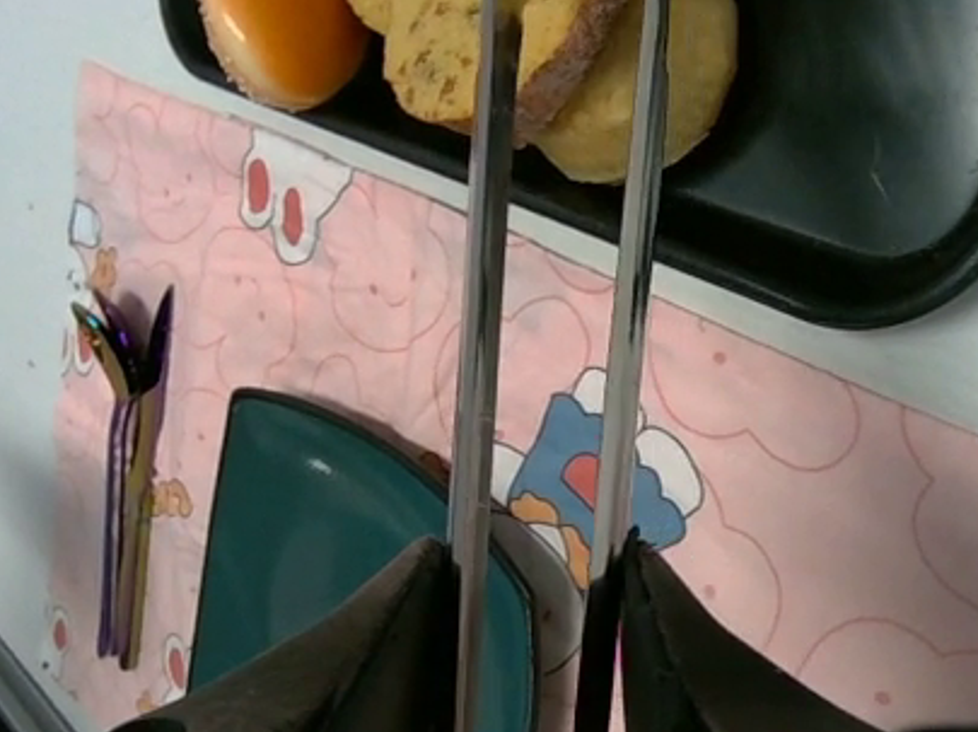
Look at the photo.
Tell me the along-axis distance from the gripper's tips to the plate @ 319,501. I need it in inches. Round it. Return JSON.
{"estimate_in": 5}
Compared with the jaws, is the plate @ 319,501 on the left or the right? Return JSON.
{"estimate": "left"}
